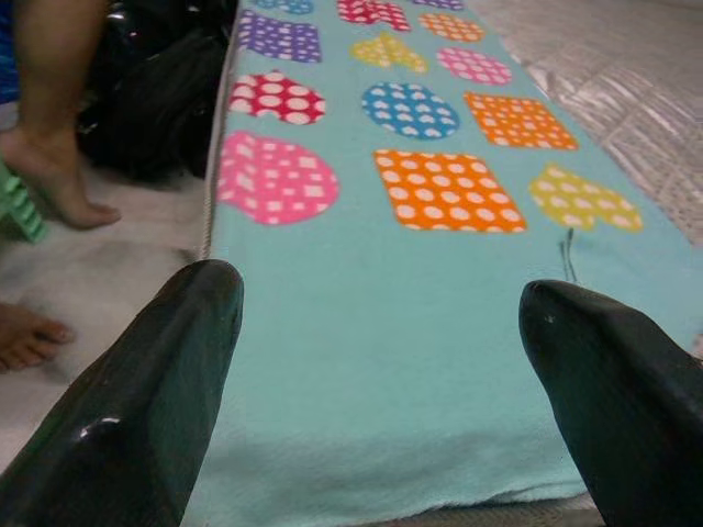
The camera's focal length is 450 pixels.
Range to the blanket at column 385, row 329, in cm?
32 cm
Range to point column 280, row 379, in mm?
278 mm
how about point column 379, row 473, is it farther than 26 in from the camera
no
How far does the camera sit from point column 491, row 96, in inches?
26 in
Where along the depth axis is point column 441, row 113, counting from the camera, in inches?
23 in
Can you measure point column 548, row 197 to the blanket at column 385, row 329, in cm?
28 cm
